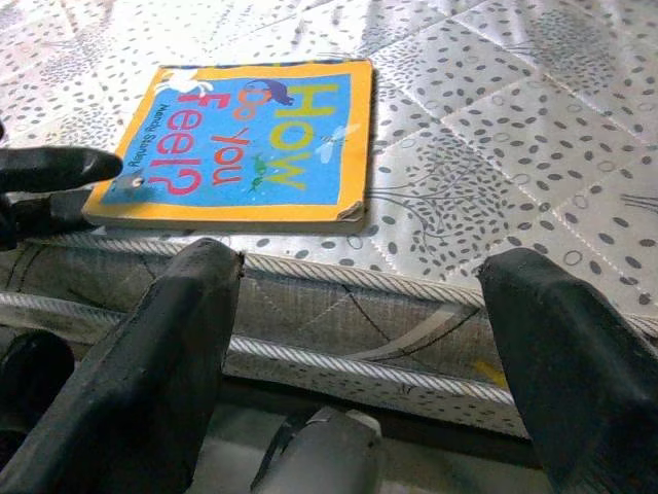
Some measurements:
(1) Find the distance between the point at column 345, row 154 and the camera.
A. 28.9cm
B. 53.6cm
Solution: A.
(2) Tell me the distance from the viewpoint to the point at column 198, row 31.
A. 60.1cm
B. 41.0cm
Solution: B.
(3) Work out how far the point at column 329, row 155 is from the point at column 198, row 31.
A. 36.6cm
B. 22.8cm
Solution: B.
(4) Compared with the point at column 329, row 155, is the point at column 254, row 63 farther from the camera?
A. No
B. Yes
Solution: B.
